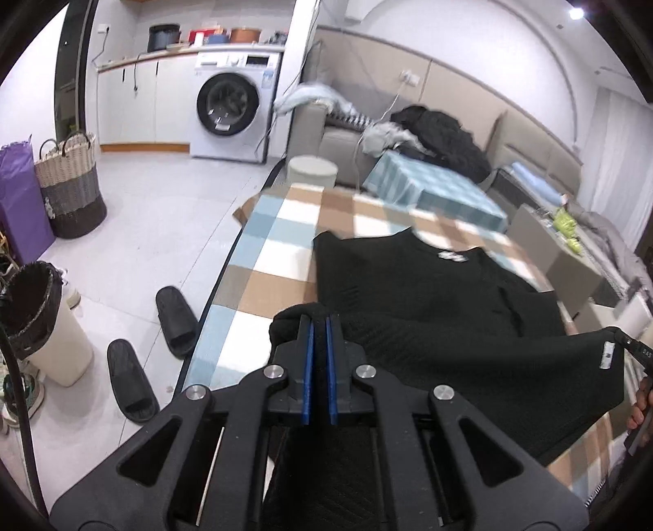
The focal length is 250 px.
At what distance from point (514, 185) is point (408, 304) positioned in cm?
283.5

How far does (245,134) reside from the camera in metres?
1.803

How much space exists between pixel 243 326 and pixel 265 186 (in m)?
1.604

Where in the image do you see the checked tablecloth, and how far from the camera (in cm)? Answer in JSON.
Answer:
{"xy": [278, 248], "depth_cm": 36.7}

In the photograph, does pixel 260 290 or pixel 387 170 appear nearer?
pixel 260 290

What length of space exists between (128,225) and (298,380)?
1510mm

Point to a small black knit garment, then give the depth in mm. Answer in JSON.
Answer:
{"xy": [440, 310], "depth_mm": 308}

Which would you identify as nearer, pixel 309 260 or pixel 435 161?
pixel 309 260

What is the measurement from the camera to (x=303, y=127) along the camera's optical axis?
1.574m

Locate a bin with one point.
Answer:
(44, 322)

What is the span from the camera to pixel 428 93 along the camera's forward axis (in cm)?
222.9

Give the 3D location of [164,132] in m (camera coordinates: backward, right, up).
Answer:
(-1.811, -1.441, 1.173)

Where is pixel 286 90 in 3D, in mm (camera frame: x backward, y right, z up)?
(-1626, -252, 1304)

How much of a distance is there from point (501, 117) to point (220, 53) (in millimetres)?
3239

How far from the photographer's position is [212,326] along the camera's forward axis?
246 mm

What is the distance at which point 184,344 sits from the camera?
697mm

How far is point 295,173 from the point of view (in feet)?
4.871

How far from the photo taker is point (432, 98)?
225.7cm

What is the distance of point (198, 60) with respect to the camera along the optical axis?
1.370 m

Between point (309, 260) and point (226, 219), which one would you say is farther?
point (226, 219)
